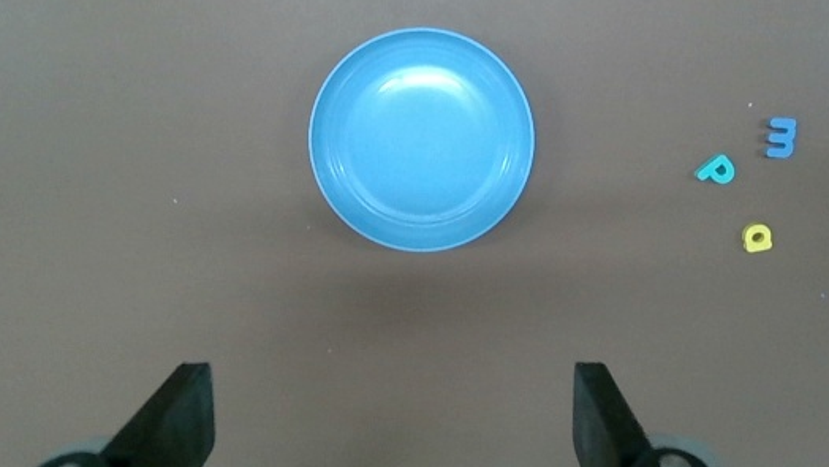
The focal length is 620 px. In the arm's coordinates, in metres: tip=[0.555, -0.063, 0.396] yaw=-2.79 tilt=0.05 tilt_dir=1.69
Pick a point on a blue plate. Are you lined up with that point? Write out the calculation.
Blue plate: pixel (420, 125)
Going straight down, the gripper lands at: (428, 152)
Error right in the image ≈ -0.006 m
Error up in the image ≈ 0.024 m
Image right, in the arm's axes = (cos(yaw), sin(yaw)) = (cos(-2.79), sin(-2.79)) = (-0.939, -0.344)
Image up, in the arm's axes = (-sin(yaw), cos(yaw)) = (0.344, -0.939)
Move = error right * image right + error up * image up = -0.006 * (-0.939, -0.344) + 0.024 * (0.344, -0.939) = (0.014, -0.020) m
Target = tip + move = (0.555, -0.063) + (0.014, -0.020) = (0.569, -0.083) m
Length of the move = sqrt(0.014^2 + (-0.020)^2) = 0.024 m
Lined up (within 0.02 m)? 0.024 >= 0.02, so no
